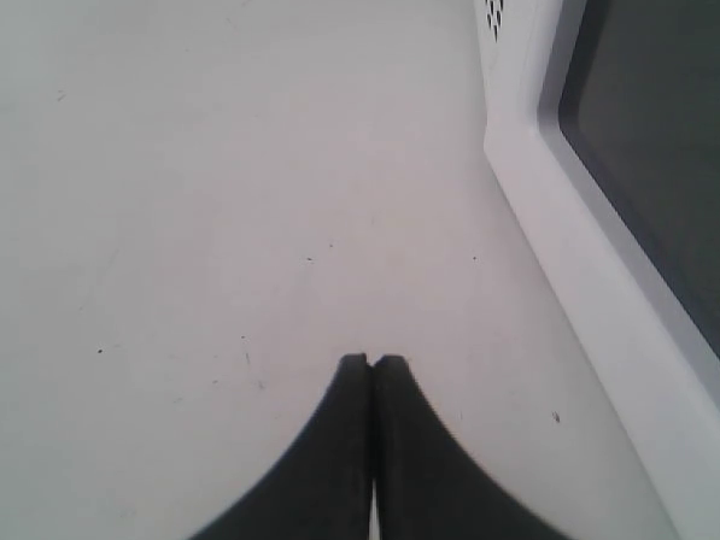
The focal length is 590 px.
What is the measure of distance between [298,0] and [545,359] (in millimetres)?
431

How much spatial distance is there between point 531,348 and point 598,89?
0.402 feet

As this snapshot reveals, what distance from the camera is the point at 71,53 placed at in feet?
1.589

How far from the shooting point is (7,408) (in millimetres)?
262

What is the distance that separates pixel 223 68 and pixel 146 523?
1.153 feet

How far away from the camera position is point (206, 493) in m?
0.236

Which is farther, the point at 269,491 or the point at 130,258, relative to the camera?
the point at 130,258

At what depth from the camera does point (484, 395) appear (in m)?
0.264

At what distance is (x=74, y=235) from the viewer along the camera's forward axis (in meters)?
0.335

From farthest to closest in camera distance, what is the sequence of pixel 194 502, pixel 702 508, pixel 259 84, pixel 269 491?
pixel 259 84, pixel 194 502, pixel 702 508, pixel 269 491

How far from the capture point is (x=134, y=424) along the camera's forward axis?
10.06 inches

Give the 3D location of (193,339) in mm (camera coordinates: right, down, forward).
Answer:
(-79, 33, 286)

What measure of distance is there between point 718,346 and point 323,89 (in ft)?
1.082

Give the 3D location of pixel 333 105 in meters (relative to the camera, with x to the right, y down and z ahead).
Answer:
(-0.020, -0.121, 0.432)

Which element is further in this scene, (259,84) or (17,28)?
(17,28)

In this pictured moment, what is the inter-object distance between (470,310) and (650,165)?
0.108 m

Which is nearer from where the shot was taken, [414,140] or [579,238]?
[579,238]

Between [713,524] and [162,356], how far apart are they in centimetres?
22.6

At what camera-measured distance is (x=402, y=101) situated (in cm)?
43.4

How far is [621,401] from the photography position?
0.807ft

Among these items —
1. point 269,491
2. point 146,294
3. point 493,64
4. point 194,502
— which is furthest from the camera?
point 493,64

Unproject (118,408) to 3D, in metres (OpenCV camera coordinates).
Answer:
(-0.104, 0.059, 0.261)

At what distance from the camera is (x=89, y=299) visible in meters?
0.303
